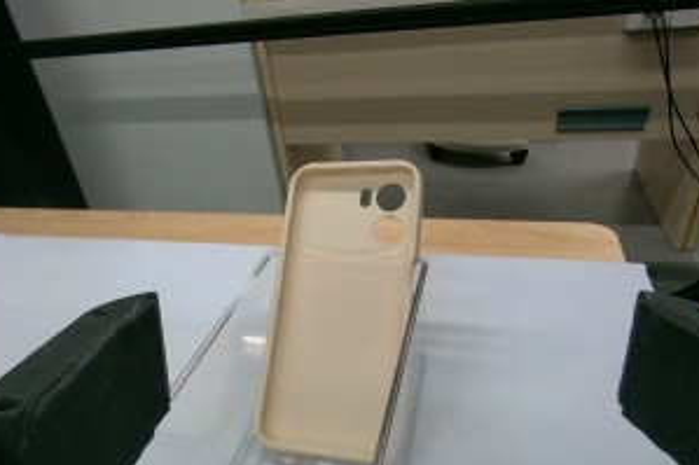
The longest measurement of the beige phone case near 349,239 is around 0.167 metres.
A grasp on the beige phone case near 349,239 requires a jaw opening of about 0.078 metres.
